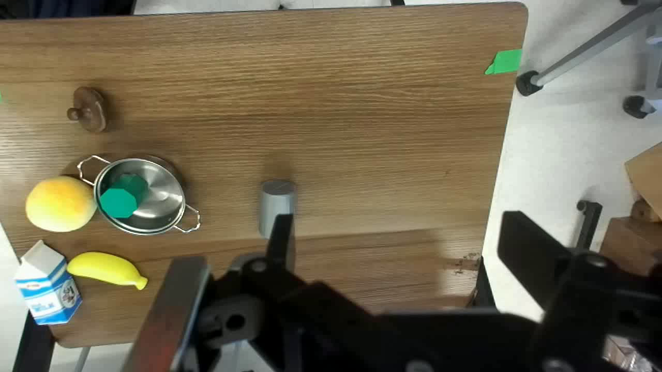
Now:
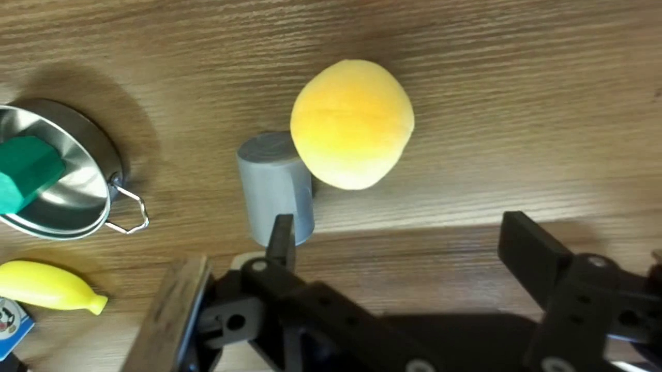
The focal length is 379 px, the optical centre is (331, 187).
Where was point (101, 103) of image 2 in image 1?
[183, 159]
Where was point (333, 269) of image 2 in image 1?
[297, 257]
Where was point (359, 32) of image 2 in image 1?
[322, 137]
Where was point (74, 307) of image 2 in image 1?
[128, 283]
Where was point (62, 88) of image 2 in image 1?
[162, 150]
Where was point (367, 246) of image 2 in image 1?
[317, 243]
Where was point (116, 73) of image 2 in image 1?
[196, 145]
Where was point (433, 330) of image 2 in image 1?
on the gripper
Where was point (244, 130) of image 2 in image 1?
[259, 178]
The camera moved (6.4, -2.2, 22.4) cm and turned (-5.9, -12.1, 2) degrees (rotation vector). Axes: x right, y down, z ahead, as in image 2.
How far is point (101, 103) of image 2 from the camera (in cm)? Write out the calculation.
Match in image 1: (183, 159)
Lens distortion: small
With the camera's turn undone = (183, 159) rotated by (5.9, 12.1, -2) degrees = (267, 126)
Disparity in x = 267 - 101 = 166 px
Pixels from centre = 267 - 331 = -64 px
Depth = (focal length * move right - pixels from centre * move ahead) / disparity = (379 * 6.4 - (-64) * 22.4) / 166 = (2425.6 - (-1433.6)) / 166 = 3859.2 / 166 = 23.2 cm
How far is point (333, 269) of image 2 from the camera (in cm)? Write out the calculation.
Match in image 1: (297, 257)
Lens distortion: small
With the camera's turn undone = (297, 257) rotated by (5.9, 12.1, -2) degrees = (379, 217)
Disparity in y = 217 - 269 = -52 px
Pixels from centre = 217 - 187 = 30 px
Depth = (focal length * move down - pixels from centre * move ahead) / disparity = (379 * (-2.2) - 30 * 22.4) / (-52) = (-833.8 - 672) / (-52) = -1505.8 / (-52) = 29.0 cm
